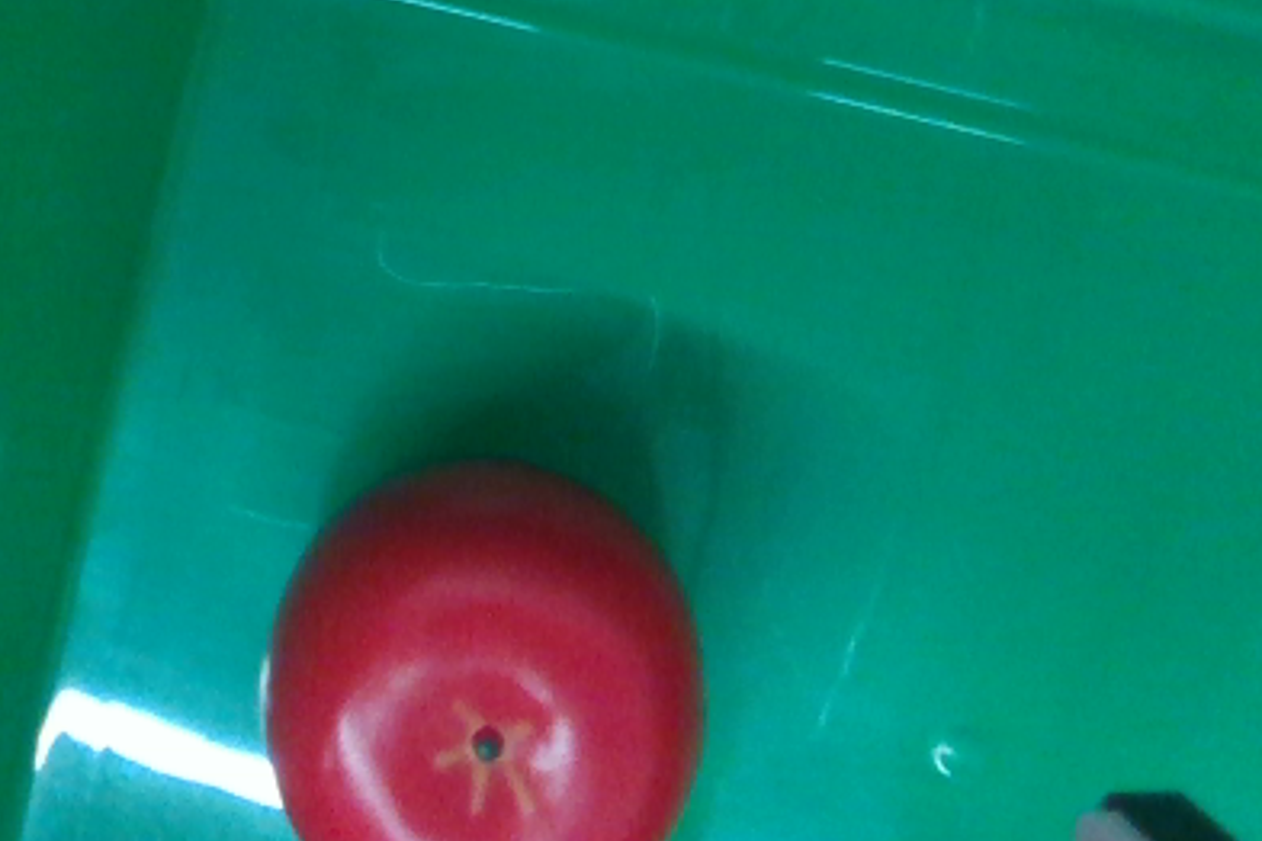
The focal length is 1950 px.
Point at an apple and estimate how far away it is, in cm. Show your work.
Pixel: (486, 682)
Edges: (268, 677), (698, 677)
Apparent size = 698 - 268 = 430 px
Real size ≈ 7.0 cm
Depth = focal length × real size / apparent size = 1950 × 7.0 / 430 = 31.7 cm
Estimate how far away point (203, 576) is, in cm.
38.0
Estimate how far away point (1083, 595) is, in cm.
37.4
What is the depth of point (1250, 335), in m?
0.37
